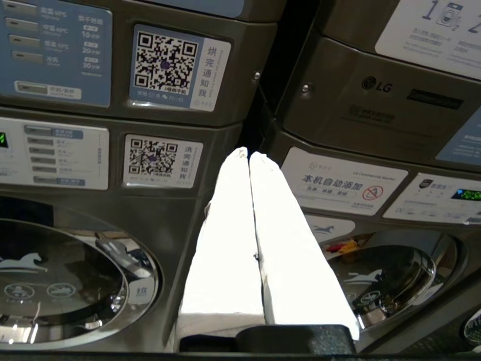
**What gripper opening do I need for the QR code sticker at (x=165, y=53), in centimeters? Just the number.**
6.1

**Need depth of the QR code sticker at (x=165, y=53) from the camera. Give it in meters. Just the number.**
0.344

